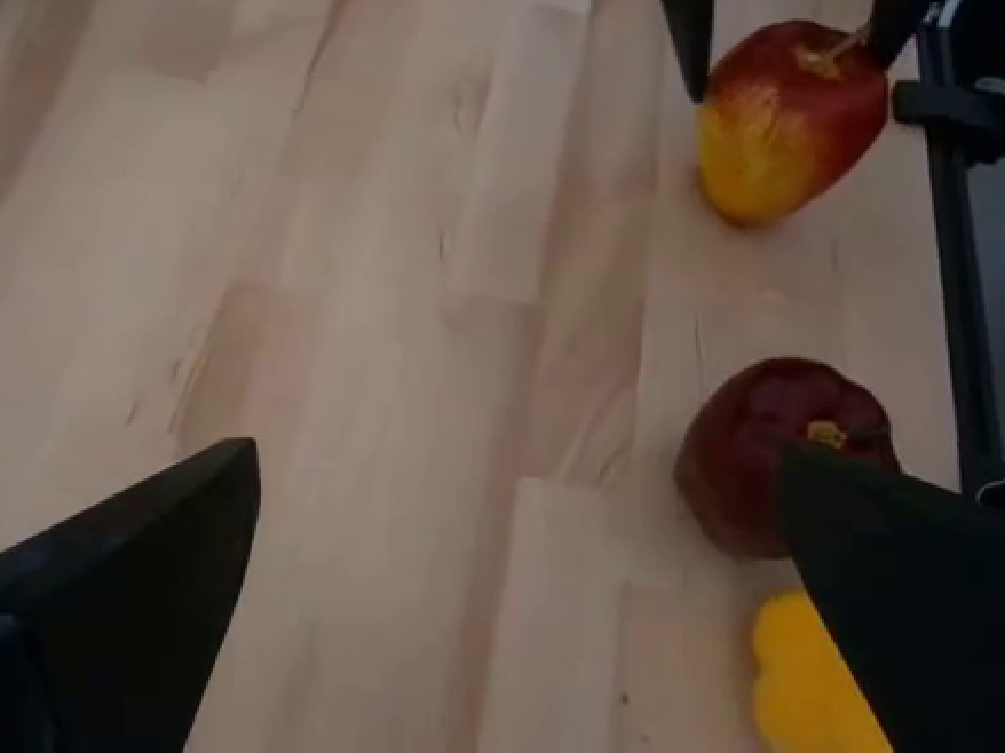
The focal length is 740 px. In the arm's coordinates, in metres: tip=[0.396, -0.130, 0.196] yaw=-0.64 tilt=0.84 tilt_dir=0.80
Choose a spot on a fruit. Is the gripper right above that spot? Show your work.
Fruit: pixel (790, 113)
Spot straight below the gripper: (417, 635)
Offset right in the image ≈ 0.142 m
Offset up in the image ≈ 0.194 m
Image right, in the arm's axes = (cos(yaw), sin(yaw)) = (cos(-0.64), sin(-0.64)) = (0.802, -0.597)
Image up, in the arm's axes = (-sin(yaw), cos(yaw)) = (0.597, 0.802)
Move = offset right × image right + offset up × image up = 0.142 × (0.802, -0.597) + 0.194 × (0.597, 0.802) = (0.230, 0.071) m
Goal = tip + move = (0.396, -0.130) + (0.230, 0.071) = (0.626, -0.059) m
Length of the move = √(0.230² + 0.071²) = 0.241 m
Lined up (within 0.02 m)? 0.241 ≥ 0.02, so no
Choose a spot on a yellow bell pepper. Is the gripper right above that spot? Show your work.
Yellow bell pepper: pixel (811, 710)
Spot straight below the gripper: (417, 635)
Offset right in the image ≈ 0.118 m
Offset up in the image ≈ -0.028 m
Image right, in the arm's axes = (cos(yaw), sin(yaw)) = (cos(-0.64), sin(-0.64)) = (0.802, -0.597)
Image up, in the arm's axes = (-sin(yaw), cos(yaw)) = (0.597, 0.802)
Move = offset right × image right + offset up × image up = 0.118 × (0.802, -0.597) + (-0.028) × (0.597, 0.802) = (0.078, -0.093) m
Goal = tip + move = (0.396, -0.130) + (0.078, -0.093) = (0.474, -0.223) m
Length of the move = √(0.078² + (-0.093)²) = 0.121 m
Lined up (within 0.02 m)? 0.121 ≥ 0.02, so no
